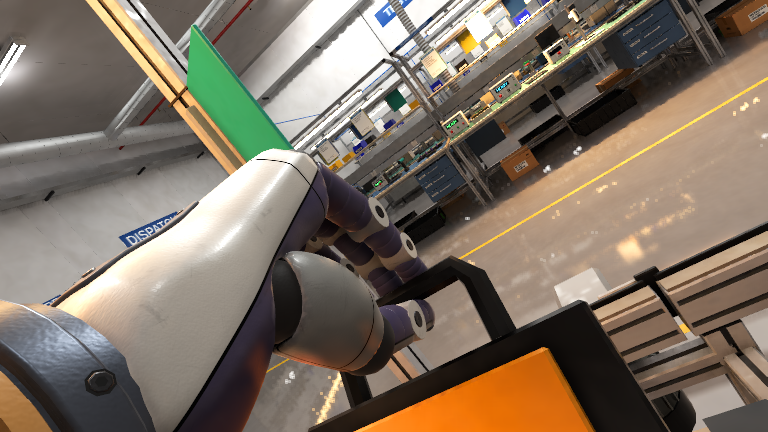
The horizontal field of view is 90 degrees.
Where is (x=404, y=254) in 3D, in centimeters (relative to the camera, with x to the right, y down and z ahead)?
(1.0, 1.8, 18.4)

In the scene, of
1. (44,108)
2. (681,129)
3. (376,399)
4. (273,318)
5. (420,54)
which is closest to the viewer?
(273,318)

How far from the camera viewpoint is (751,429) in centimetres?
18.6

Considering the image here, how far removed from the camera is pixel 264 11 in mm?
7207

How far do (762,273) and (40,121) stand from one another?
25.234ft

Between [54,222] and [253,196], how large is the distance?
762.4cm

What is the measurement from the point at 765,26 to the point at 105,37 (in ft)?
24.090

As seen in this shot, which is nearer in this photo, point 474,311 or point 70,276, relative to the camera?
point 474,311

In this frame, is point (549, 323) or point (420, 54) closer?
point (549, 323)

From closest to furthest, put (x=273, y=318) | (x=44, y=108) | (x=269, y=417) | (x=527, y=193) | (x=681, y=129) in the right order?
1. (x=273, y=318)
2. (x=681, y=129)
3. (x=269, y=417)
4. (x=527, y=193)
5. (x=44, y=108)

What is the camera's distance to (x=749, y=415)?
191 millimetres

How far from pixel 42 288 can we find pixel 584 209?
669.6 cm

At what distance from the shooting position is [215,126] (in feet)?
2.112

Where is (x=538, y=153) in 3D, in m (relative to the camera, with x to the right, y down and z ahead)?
(1.973, -0.798, 4.938)

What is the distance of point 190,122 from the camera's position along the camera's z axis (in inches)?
25.63

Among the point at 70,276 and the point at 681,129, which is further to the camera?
the point at 70,276

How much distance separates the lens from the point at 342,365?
0.382 feet

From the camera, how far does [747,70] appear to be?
118.96 inches

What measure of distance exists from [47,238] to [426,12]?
24.653 ft

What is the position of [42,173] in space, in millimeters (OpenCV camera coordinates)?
(-5426, -675, 6142)

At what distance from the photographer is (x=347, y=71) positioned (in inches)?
328.72

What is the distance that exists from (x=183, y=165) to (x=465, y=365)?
32.128ft

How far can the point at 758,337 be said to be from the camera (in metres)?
1.278
